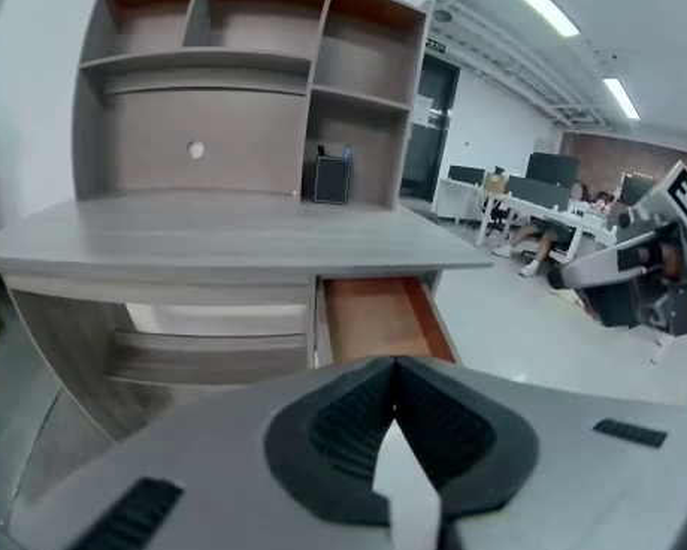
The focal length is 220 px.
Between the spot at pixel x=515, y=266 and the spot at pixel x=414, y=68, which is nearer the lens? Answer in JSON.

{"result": "spot at pixel x=414, y=68"}

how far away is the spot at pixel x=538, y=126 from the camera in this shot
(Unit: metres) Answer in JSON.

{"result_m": 2.57}

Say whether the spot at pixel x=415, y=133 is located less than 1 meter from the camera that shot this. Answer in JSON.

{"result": false}

